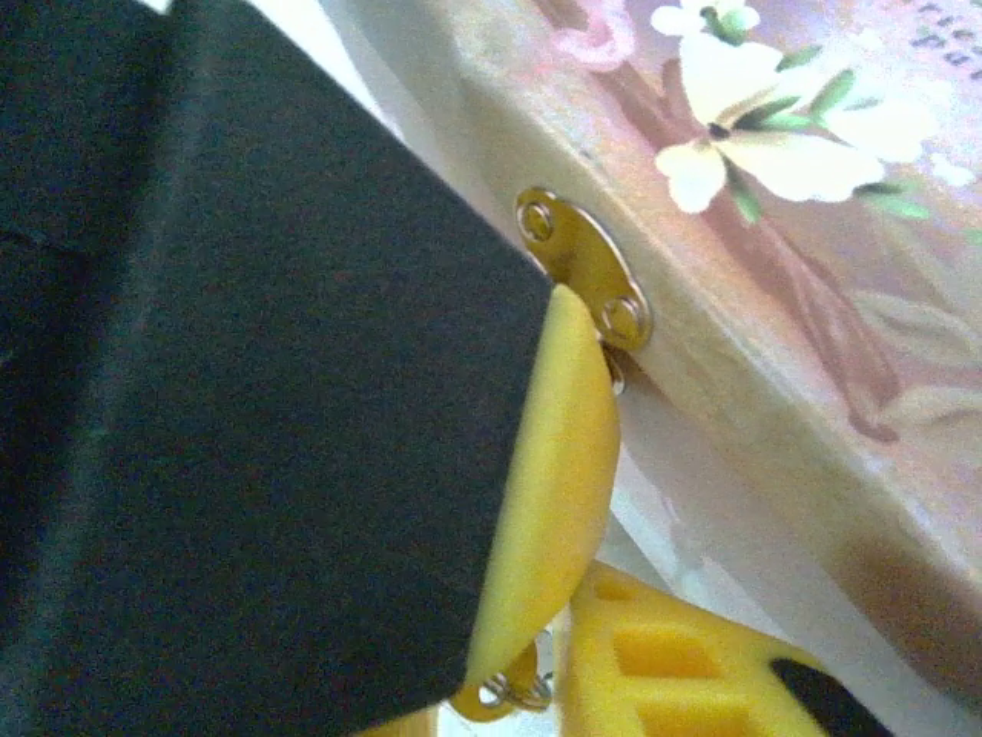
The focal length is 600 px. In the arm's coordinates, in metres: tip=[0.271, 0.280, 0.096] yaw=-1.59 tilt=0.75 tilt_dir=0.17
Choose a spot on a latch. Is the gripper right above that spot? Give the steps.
Latch: at (589, 277)
Where the gripper would land: (493, 598)
Gap right in the image ≈ 0.017 m
Gap up in the image ≈ 0.037 m
Image right, in the arm's axes = (cos(yaw), sin(yaw)) = (cos(-1.59), sin(-1.59)) = (-0.019, -1.000)
Image up, in the arm's axes = (-sin(yaw), cos(yaw)) = (1.000, -0.019)
Move = gap right × image right + gap up × image up = 0.017 × (-0.019, -1.000) + 0.037 × (1.000, -0.019) = (0.037, -0.018) m
Target = tip + move = (0.271, 0.280) + (0.037, -0.018) = (0.308, 0.262) m
Length of the move = √(0.037² + (-0.018)²) = 0.041 m
Lined up (within 0.02 m)? 0.041 ≥ 0.02, so no
